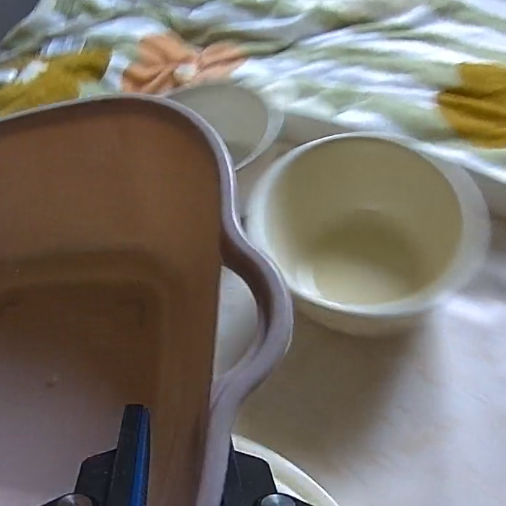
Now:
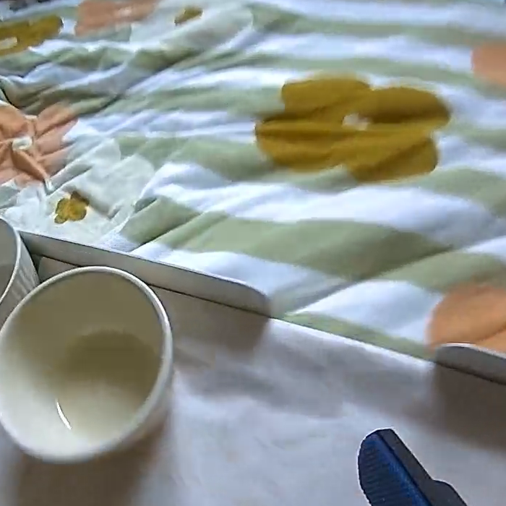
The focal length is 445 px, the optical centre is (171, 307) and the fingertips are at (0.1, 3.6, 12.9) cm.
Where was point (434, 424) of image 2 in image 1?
out of view
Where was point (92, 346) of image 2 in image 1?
[354, 225]
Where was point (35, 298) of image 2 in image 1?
[318, 148]
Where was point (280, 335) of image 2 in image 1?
out of view
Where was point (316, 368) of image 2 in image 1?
out of view
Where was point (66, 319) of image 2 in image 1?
[341, 187]
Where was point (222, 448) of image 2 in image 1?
[481, 351]
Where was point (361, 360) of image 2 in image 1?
out of view
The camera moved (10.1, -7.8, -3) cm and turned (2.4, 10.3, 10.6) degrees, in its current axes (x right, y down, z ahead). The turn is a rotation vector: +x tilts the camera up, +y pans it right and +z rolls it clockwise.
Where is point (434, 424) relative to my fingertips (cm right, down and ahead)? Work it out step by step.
In image 1: out of view, so can't triangulate
Depth ≈ 21.3 cm
Right of the camera ≈ 14.9 cm
Down from the camera ≈ 6.6 cm
Offset = (right, down, depth) − fingertips = (14.9, 6.6, 21.3) − (0.1, 3.6, 12.9) = (14.8, 3.0, 8.4) cm
Between the fingers? no
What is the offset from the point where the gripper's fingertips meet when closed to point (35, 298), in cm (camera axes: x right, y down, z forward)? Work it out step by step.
In image 1: (318, 148)
Lens distortion: large, but it mostly cancels out here
With the camera's turn undone = (318, 148) rotated by (-2.4, -10.3, -10.6) degrees = (204, 158)
Parallax in x = 204 − 35 = 169 px
Pixels from centre = 204 − 171 = 33 px
Depth = (focal length × move right − pixels from centre × move ahead) ÷ parallax = (445 × 10.1 − 33 × (-3)) ÷ 169 = (4494.5 − (-99)) ÷ 169 = 4593.5 ÷ 169 = 27.2 cm
Right of the camera ≈ -8.6 cm
Down from the camera ≈ -0.6 cm
Offset = (right, down, depth) − fingertips = (-8.6, -0.6, 27.2) − (0.1, 3.6, 12.9) = (-8.7, -4.2, 14.3) cm
Between the fingers? no
